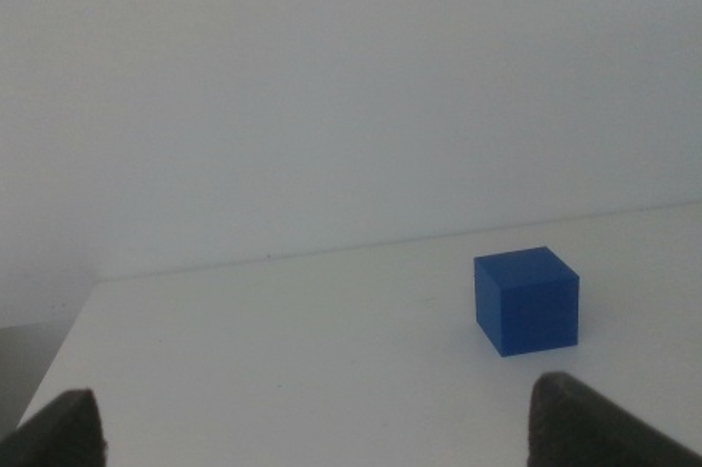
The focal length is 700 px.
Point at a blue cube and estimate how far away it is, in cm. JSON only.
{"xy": [524, 279], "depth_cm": 42.7}
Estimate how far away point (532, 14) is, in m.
0.560
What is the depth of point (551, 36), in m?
0.567
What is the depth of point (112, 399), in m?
0.457
